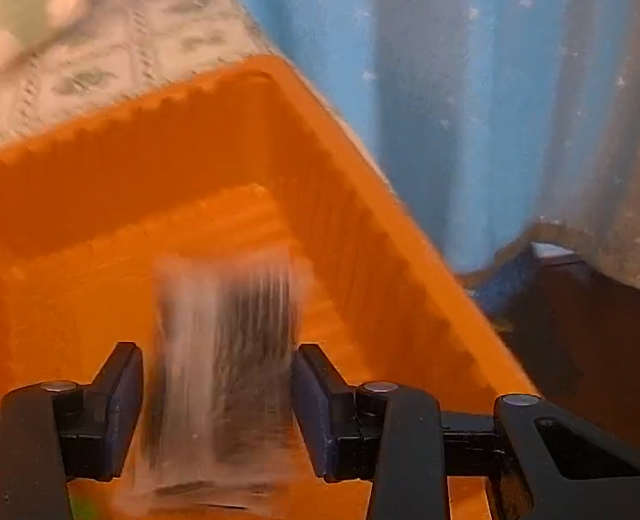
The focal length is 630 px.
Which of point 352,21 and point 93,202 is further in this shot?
point 352,21

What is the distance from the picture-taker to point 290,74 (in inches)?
12.85

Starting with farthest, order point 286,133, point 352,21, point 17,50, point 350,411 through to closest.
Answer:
point 352,21
point 17,50
point 286,133
point 350,411

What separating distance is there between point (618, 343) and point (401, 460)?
1201 millimetres

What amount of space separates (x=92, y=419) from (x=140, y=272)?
9.67 inches

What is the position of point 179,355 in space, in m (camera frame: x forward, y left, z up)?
(0.137, 0.030, -0.021)

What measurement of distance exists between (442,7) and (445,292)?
0.668 meters

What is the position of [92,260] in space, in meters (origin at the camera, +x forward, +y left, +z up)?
(0.338, 0.125, -0.001)

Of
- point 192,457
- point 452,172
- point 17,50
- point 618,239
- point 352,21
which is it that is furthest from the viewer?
point 618,239

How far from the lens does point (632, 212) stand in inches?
42.55

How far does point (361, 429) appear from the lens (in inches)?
3.92

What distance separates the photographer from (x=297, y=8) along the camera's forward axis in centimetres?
80.7

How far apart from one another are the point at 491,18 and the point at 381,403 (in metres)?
0.814

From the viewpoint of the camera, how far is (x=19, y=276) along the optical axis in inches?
13.18

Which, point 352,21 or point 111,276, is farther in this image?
point 352,21

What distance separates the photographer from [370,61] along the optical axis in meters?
0.879

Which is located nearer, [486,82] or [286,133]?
[286,133]

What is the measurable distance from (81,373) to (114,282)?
5.7 cm

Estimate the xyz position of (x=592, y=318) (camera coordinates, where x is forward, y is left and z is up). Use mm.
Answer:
(1172, -534, -119)

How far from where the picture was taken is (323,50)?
0.855m

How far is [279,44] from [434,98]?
0.235 metres

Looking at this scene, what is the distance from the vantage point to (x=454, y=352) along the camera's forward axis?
0.209 meters

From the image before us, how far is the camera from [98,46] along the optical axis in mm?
514
